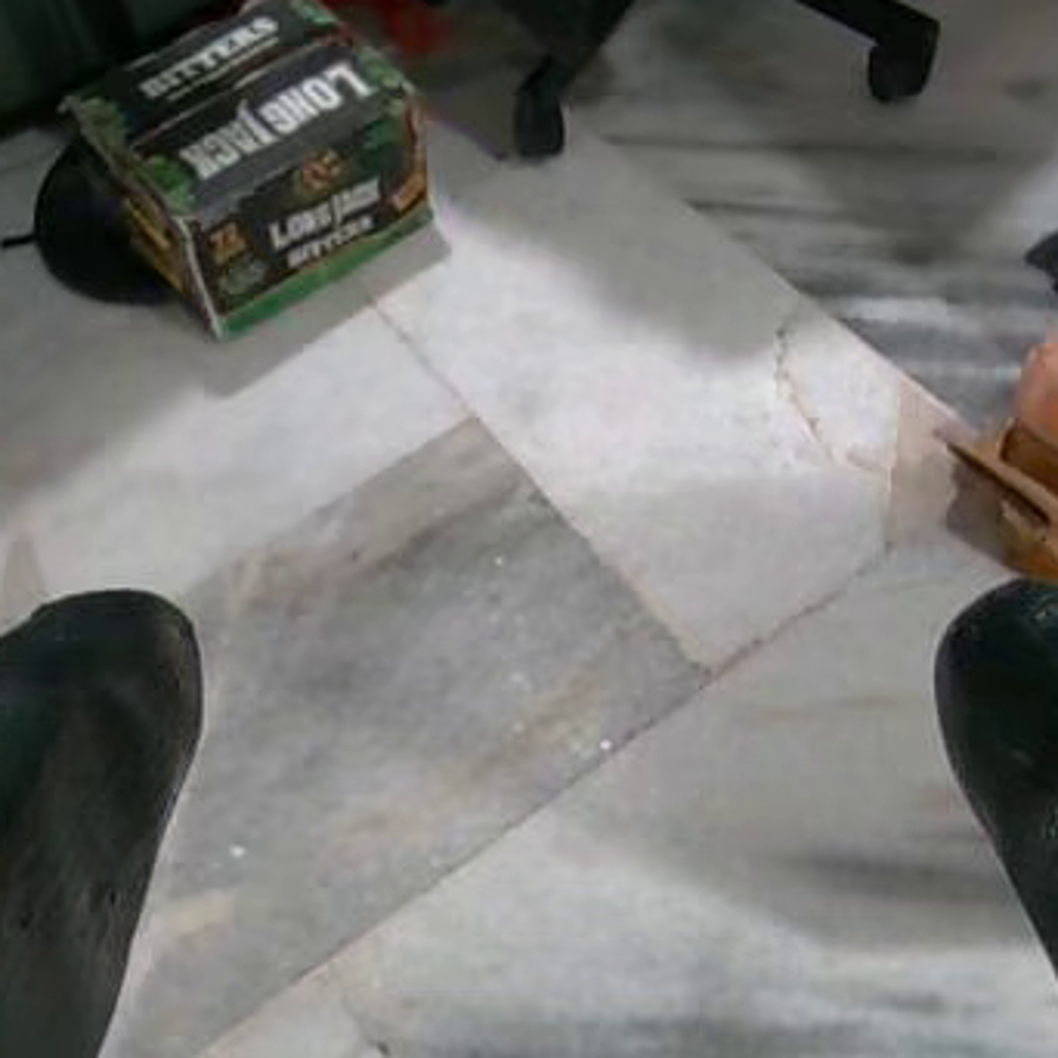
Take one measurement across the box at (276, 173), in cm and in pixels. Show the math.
Real size ~ 22.9 cm
Edges: (204, 30), (332, 281)
Size in the image = sqrt((332 - 204)**2 + (281 - 30)**2) = 282 px
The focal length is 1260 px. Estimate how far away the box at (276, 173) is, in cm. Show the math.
Distance = focal length * real size / size in the image = 1260 * 22.9 / 282 = 102.3 cm
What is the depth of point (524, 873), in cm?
80.1
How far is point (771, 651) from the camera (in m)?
0.864
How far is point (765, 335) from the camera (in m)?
1.019
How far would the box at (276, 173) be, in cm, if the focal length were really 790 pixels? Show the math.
Distance = focal length * real size / size in the image = 790 * 22.9 / 282 = 64.2 cm
